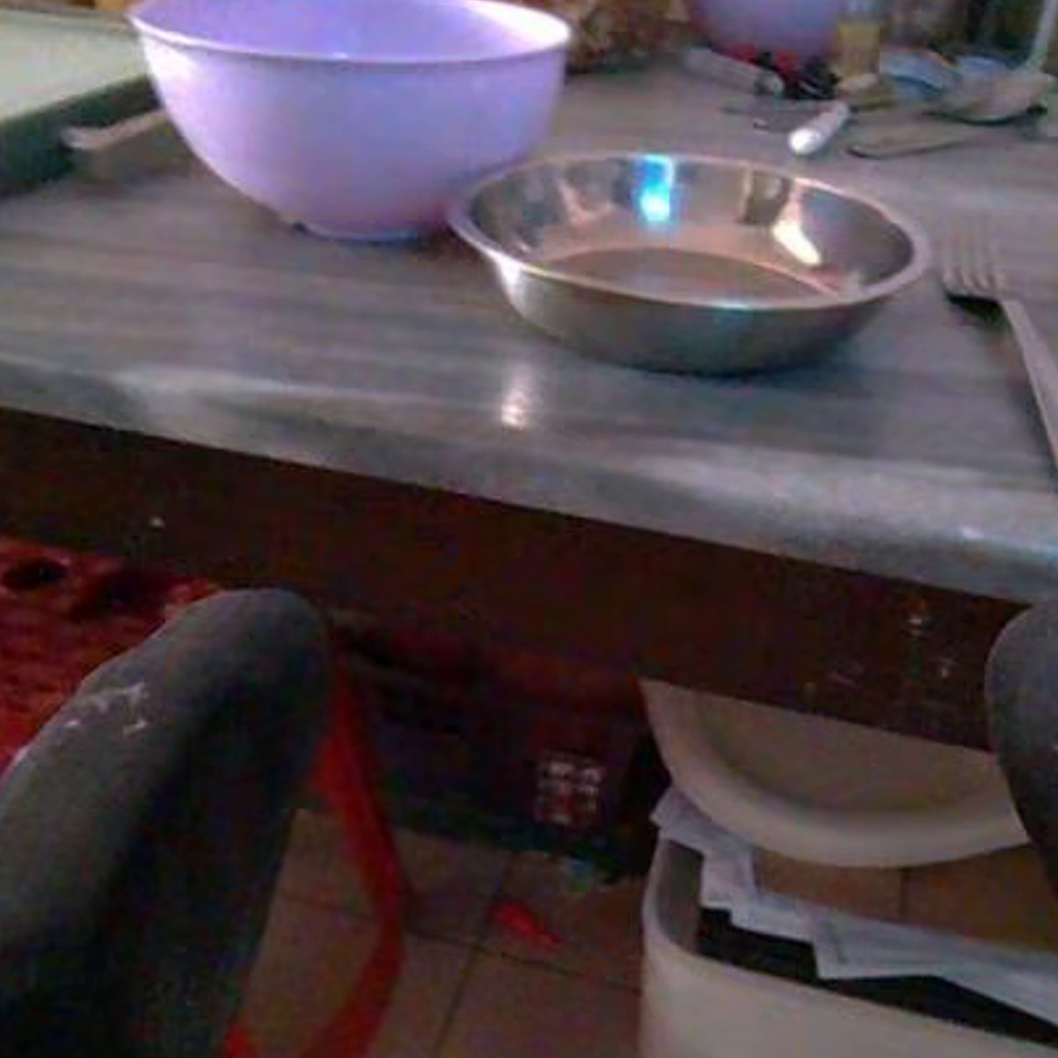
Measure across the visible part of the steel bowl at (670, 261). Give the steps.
Actual span ~ 12.4 cm
Edge pixels: (480, 252), (925, 275)
Apparent span = sqrt((925 - 480)**2 + (275 - 252)**2) = 446 px
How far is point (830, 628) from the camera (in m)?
0.266
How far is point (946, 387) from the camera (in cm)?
30.3
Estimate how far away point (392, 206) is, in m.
0.345
